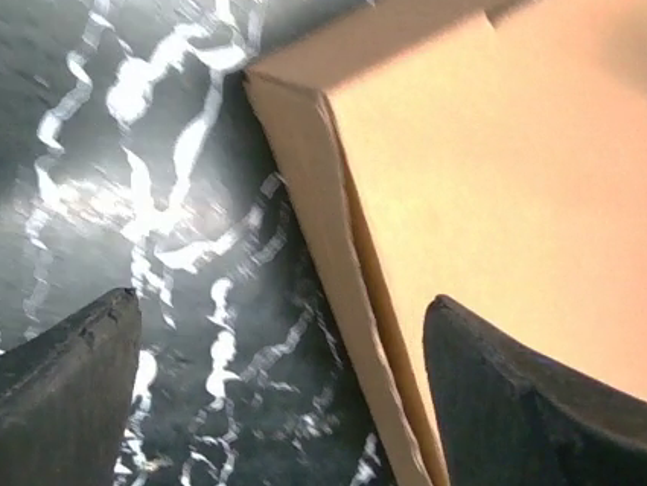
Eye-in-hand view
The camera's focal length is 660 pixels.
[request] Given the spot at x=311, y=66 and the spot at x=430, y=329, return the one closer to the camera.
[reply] The spot at x=430, y=329
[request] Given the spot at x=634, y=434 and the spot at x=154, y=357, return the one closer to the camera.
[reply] The spot at x=634, y=434
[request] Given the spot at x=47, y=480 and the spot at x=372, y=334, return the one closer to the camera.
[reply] The spot at x=47, y=480
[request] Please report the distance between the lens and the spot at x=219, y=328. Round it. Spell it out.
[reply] Twenty-seven centimetres
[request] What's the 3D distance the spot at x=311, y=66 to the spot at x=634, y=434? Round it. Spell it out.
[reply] Sixteen centimetres
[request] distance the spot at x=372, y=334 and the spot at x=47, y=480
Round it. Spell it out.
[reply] Sixteen centimetres
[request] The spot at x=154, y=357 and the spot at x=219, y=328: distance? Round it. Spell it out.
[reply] Three centimetres
